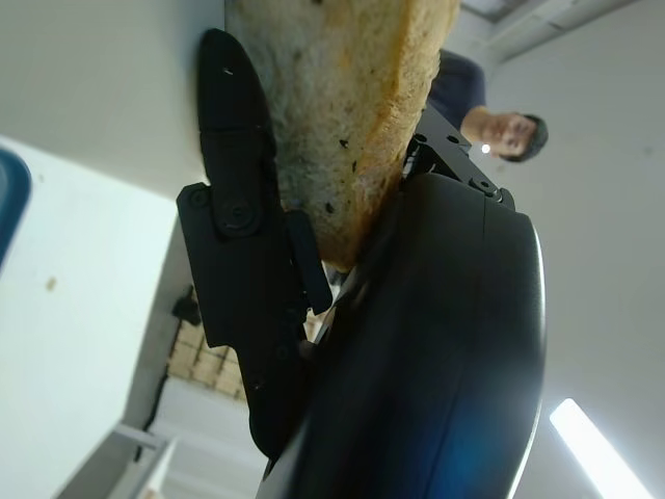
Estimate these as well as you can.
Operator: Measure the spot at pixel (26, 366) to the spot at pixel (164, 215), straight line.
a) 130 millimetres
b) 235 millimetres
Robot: b)
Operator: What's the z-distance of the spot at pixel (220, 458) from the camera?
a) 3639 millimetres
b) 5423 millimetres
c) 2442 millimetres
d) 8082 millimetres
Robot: a)
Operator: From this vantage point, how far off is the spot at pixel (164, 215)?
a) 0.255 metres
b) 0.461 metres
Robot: b)
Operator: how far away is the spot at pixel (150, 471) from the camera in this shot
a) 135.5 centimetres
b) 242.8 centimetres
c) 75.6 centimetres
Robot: a)
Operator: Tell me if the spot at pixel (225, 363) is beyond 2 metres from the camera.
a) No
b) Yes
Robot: b)
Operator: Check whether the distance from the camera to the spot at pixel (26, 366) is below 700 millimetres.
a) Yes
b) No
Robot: a)
